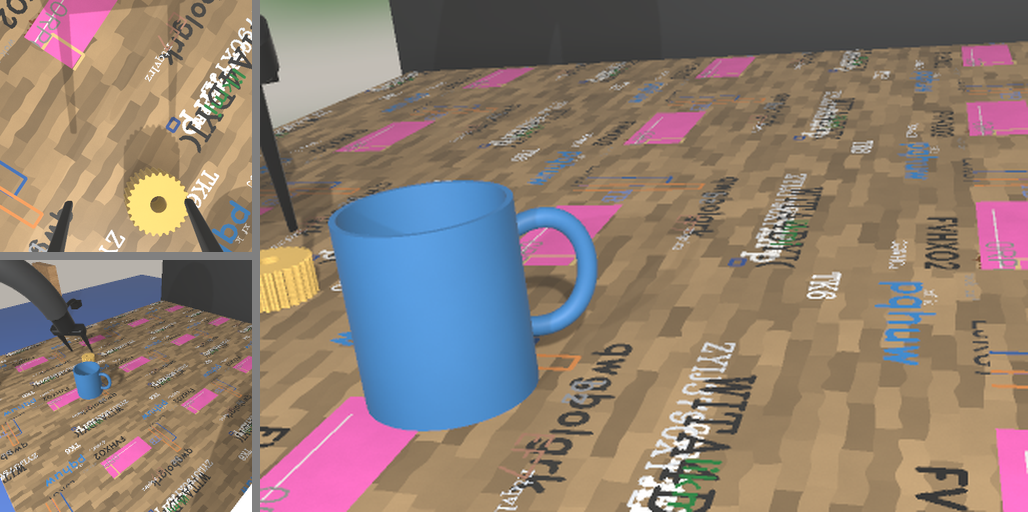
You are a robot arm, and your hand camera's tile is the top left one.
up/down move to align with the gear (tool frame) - 0.019 m down
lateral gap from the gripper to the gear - 0.029 m right
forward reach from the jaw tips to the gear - 0.012 m
